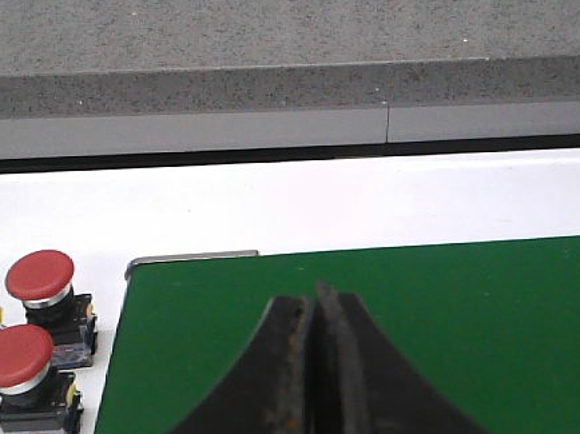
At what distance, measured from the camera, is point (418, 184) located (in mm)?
551

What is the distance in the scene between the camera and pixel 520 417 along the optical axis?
1.019 ft

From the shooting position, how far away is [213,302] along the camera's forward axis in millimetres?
374

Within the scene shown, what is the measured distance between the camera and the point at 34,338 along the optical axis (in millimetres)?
351

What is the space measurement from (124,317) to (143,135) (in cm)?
24.3

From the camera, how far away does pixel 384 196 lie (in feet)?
1.78

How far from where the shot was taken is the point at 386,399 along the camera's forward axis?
0.08m

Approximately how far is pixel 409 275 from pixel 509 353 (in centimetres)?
7.1

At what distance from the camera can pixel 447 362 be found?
0.34 meters

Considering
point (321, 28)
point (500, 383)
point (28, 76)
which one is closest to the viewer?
point (500, 383)

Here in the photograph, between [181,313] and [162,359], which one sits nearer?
[162,359]

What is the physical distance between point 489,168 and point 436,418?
0.52m

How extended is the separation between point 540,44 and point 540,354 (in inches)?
11.67

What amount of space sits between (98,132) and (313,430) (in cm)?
50.5

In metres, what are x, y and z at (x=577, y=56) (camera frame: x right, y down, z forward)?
(0.229, -0.128, 0.513)

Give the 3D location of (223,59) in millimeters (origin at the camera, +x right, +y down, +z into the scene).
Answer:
(-54, -128, 530)

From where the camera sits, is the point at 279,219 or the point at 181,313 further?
the point at 279,219

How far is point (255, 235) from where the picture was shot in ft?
1.68

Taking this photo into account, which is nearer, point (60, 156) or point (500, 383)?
point (500, 383)

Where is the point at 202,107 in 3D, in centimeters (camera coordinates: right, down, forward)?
(-7.4, -9.2, 55.0)

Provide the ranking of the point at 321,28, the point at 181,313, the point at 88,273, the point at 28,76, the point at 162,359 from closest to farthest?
the point at 162,359 < the point at 181,313 < the point at 88,273 < the point at 28,76 < the point at 321,28

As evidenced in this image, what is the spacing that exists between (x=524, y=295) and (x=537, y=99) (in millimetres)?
244

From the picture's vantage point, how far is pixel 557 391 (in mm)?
319
